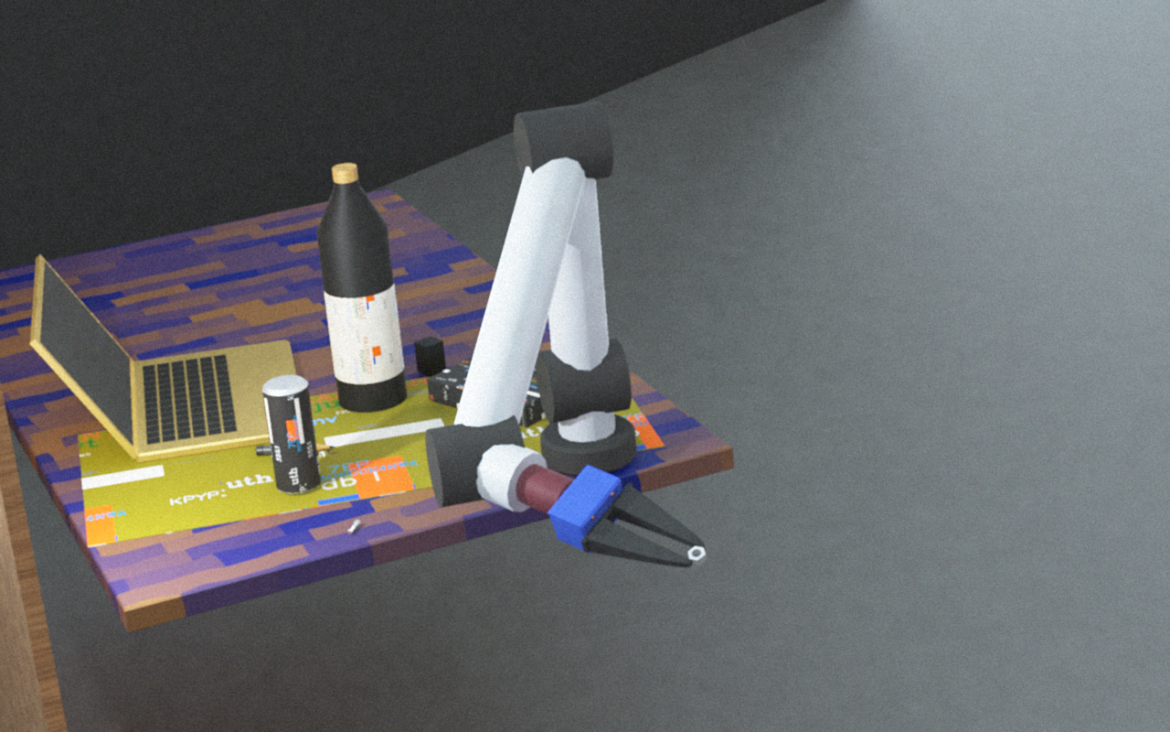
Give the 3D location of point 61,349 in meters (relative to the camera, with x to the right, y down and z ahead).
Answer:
(-0.639, -0.020, 2.800)

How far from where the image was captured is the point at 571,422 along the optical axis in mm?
2677

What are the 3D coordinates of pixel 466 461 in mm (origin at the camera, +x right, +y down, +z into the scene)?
(-124, 100, 2401)

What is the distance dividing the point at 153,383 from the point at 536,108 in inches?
139.08

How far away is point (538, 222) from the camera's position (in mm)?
2508

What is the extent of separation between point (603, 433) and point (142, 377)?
70.5cm

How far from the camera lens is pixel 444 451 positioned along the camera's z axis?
2401mm

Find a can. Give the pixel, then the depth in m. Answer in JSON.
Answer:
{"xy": [292, 435], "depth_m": 2.658}

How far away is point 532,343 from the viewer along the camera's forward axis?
8.117 ft

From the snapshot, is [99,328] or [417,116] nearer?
[99,328]

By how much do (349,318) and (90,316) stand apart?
408 mm

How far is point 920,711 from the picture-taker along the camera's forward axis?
344.5cm

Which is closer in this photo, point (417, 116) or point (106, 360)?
point (106, 360)

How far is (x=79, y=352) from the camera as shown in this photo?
112.93 inches

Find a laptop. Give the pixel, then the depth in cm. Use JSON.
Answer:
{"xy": [154, 389], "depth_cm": 299.2}

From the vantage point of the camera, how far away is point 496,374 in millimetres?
2446

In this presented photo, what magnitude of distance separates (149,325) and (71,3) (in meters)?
2.093

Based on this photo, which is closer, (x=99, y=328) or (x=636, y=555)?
(x=636, y=555)

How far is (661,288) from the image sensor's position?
5.166m
